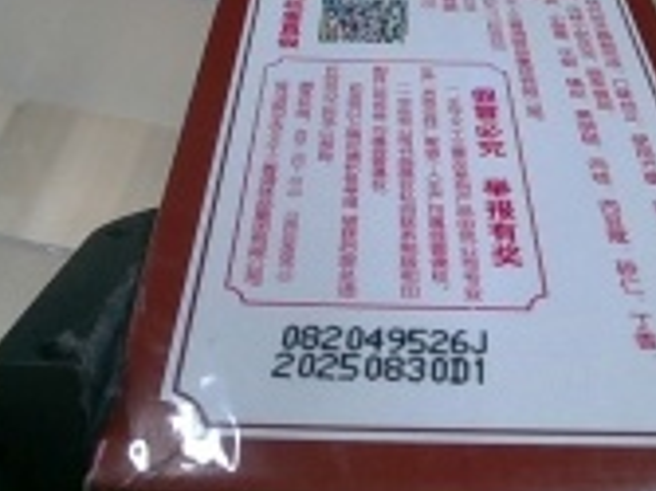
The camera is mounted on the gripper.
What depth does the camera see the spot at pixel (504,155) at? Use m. about 0.089 metres
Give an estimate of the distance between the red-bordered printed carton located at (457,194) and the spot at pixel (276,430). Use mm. about 31 millimetres
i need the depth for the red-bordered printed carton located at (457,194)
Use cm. about 8.6 centimetres
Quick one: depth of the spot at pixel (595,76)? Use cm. about 9.8 centimetres
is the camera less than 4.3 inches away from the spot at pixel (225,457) yes
